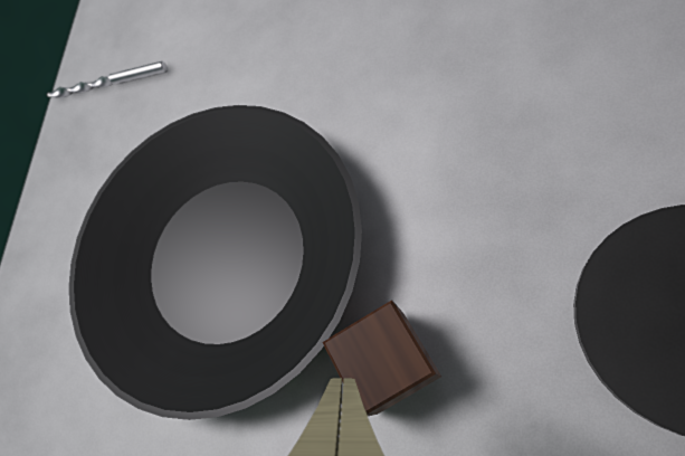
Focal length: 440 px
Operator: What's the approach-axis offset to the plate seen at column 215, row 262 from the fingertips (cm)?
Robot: 10.6
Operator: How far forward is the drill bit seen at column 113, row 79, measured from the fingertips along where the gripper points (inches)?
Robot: 7.3
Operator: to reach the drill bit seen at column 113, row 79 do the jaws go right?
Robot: no
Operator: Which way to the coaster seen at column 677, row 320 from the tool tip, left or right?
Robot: right
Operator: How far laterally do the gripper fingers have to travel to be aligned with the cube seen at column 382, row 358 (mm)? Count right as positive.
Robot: +13
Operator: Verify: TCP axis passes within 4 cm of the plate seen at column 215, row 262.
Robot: no
